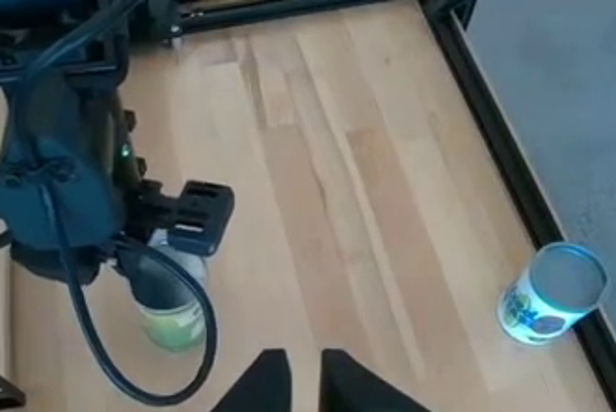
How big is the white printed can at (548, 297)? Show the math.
Actual span ≈ 10.1 cm
Opposite edges: (510, 336), (592, 254)
Span in the image = √((592 − 510)² + (336 − 254)²) = 116 px
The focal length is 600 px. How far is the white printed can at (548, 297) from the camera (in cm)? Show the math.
Depth = focal length × actual span / span in the image = 600 × 10.1 / 116 = 52.2 cm
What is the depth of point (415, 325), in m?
0.572
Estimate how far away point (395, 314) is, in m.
0.577
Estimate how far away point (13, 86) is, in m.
0.307
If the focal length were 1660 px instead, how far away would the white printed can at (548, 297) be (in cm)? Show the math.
Depth = focal length × actual span / span in the image = 1660 × 10.1 / 116 = 144.5 cm
